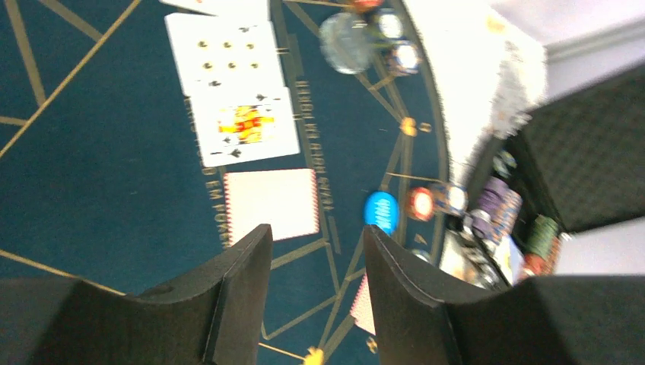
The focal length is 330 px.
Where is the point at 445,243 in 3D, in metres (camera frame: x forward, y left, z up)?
(0.463, -0.172, -0.082)

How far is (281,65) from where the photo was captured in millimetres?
308

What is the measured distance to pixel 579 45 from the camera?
70.9 centimetres

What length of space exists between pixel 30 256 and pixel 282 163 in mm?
188

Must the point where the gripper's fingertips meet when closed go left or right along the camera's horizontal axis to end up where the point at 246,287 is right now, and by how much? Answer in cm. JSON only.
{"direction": "left", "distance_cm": 2.0}

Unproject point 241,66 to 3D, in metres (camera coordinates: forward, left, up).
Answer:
(0.283, 0.072, 0.104)

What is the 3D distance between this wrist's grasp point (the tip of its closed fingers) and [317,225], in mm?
179

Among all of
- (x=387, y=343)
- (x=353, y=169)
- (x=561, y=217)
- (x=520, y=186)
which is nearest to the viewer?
(x=387, y=343)

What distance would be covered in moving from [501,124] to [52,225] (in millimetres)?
637

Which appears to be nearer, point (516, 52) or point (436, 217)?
point (436, 217)

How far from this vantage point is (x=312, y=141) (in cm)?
32.7

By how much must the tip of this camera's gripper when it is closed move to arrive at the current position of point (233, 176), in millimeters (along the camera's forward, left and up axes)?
(126, 74, 26)

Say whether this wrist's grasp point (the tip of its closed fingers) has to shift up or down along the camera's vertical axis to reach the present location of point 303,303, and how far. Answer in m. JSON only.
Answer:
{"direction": "down", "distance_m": 0.094}

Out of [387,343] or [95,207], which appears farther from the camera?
[95,207]

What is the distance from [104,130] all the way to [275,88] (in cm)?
14.3

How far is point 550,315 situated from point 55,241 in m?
0.26

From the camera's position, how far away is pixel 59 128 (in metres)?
0.21

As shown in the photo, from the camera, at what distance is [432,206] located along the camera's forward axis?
0.42m

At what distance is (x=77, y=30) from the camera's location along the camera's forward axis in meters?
0.21

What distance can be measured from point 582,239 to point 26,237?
35.83 inches

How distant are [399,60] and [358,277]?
25.7 centimetres

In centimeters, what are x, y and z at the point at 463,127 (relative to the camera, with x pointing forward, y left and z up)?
(50.7, -21.7, 9.1)

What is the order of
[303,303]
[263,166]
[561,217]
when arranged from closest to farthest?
[263,166], [303,303], [561,217]

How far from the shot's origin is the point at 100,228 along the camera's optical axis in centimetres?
21.8

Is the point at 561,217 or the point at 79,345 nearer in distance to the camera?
the point at 79,345

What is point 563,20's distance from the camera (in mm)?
640

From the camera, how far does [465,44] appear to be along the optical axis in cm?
52.1
